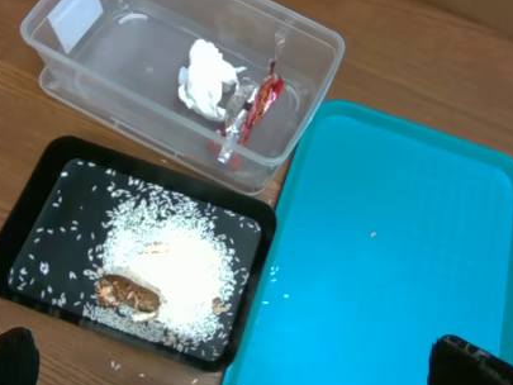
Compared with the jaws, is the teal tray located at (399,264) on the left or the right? Right.
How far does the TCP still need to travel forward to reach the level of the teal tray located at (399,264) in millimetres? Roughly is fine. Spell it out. Three hundred thirty-two millimetres.
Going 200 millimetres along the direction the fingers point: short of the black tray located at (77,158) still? Yes.
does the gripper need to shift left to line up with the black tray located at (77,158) Yes.
